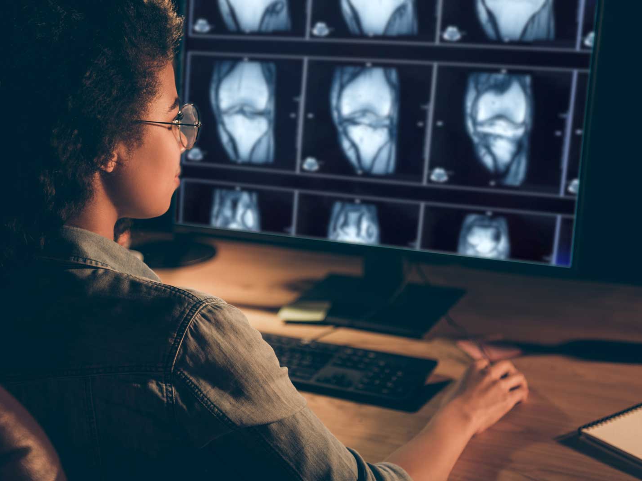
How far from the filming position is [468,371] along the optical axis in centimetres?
103

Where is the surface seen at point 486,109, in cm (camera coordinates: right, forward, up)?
(31, 122, 24)

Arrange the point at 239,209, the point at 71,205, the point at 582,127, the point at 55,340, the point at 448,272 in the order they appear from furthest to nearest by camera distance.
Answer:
1. the point at 448,272
2. the point at 239,209
3. the point at 582,127
4. the point at 71,205
5. the point at 55,340

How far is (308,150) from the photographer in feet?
4.40

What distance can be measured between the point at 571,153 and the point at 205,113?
74cm

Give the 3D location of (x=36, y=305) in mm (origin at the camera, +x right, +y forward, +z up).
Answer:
(-279, 639, -64)

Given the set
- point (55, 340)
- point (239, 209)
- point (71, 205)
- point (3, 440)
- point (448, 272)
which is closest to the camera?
point (3, 440)

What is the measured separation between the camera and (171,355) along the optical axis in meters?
0.62

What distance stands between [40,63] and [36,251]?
0.20 metres

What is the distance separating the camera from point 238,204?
1417mm

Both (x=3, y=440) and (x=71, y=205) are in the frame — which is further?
(x=71, y=205)

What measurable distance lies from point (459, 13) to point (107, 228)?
76 centimetres

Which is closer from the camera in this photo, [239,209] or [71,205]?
[71,205]

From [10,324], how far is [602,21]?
1043 millimetres

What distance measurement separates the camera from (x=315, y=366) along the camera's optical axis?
106 centimetres

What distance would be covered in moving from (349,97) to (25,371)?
2.79 feet

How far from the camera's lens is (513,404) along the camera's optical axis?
0.98m

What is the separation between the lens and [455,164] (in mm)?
1257

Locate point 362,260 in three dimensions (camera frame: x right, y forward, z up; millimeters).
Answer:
(106, 1686, -52)

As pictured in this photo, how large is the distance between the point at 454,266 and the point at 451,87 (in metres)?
0.61

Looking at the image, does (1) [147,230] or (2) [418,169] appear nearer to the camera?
(2) [418,169]

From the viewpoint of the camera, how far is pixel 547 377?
110 centimetres

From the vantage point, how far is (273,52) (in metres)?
1.32
